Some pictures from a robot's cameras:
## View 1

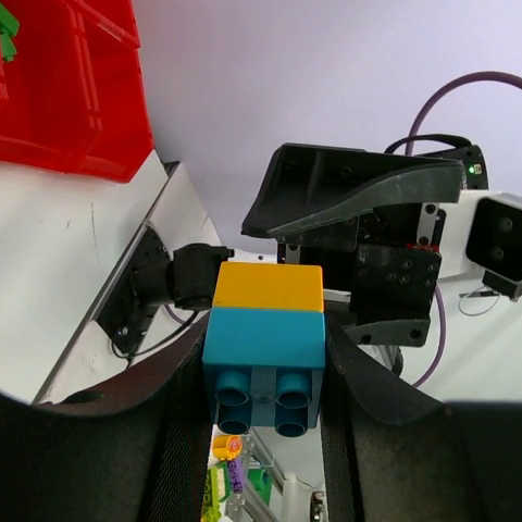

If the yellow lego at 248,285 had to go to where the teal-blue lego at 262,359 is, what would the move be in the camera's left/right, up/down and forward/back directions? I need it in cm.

0.5 centimetres to the right, 1.7 centimetres down, 1.8 centimetres back

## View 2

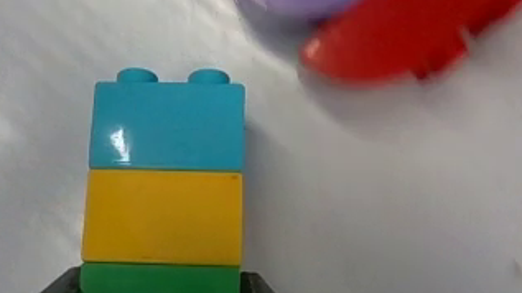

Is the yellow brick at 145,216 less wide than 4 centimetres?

yes

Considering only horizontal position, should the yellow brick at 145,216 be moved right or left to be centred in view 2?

right

